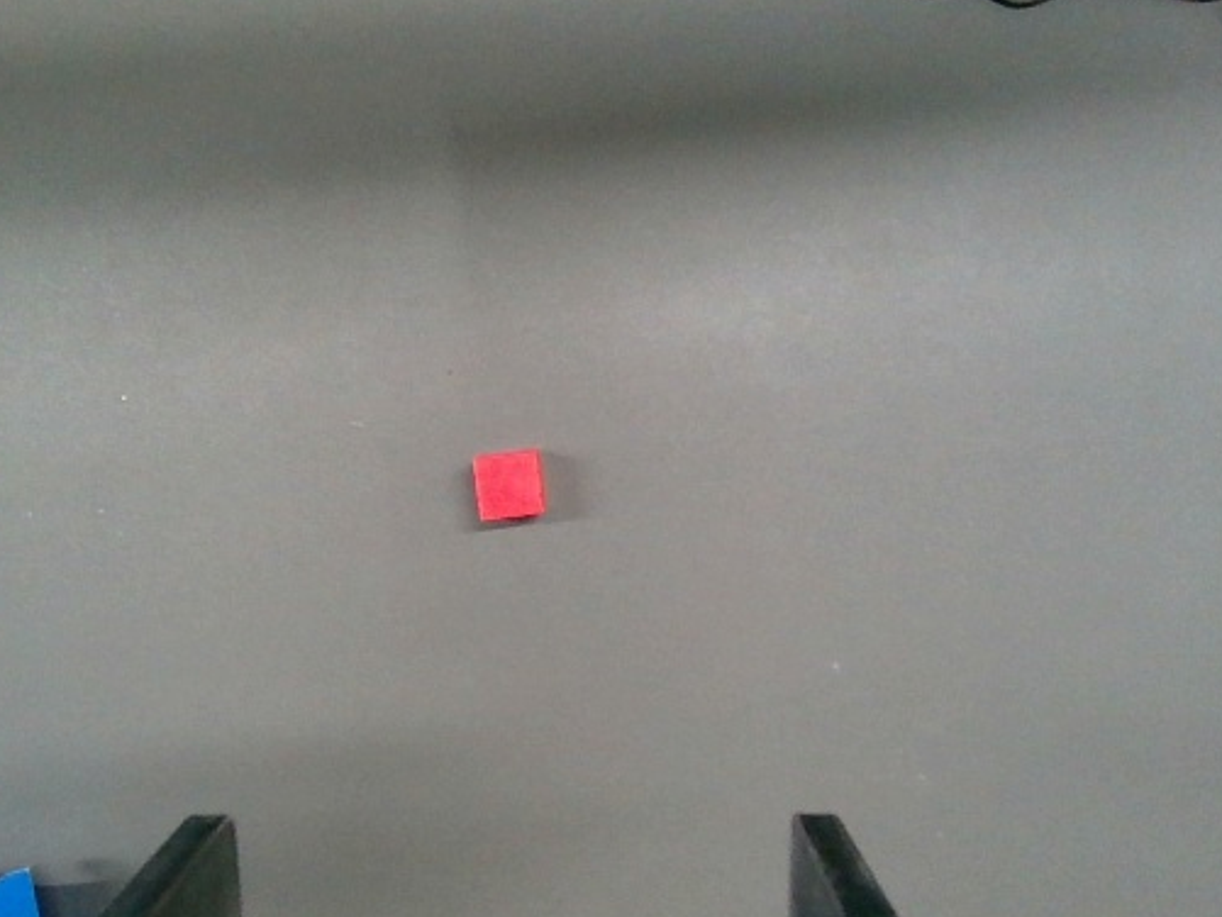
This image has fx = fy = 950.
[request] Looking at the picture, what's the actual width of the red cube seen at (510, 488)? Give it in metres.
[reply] Side to side, the width of the red cube seen at (510, 488) is about 0.038 metres.
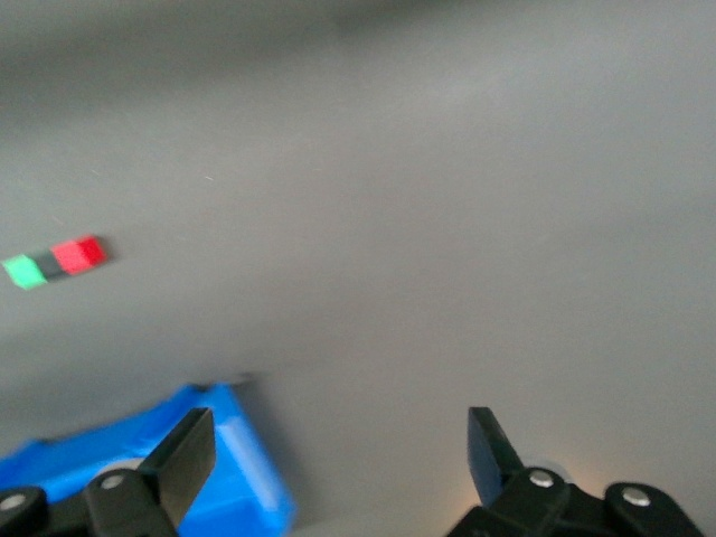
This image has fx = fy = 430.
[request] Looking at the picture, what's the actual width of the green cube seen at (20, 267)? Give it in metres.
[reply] Side to side, the width of the green cube seen at (20, 267) is about 0.039 metres.
